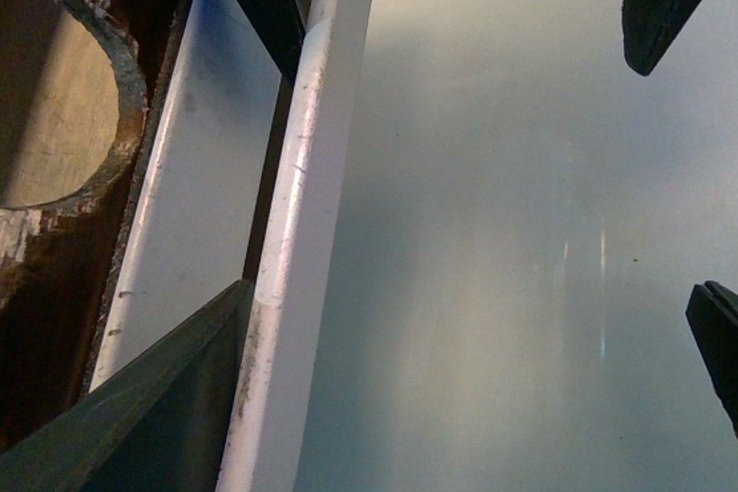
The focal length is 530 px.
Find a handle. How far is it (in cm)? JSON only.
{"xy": [309, 184], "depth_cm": 9.6}
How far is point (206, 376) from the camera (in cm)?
7.8
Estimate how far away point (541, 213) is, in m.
0.250
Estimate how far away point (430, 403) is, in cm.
24.8
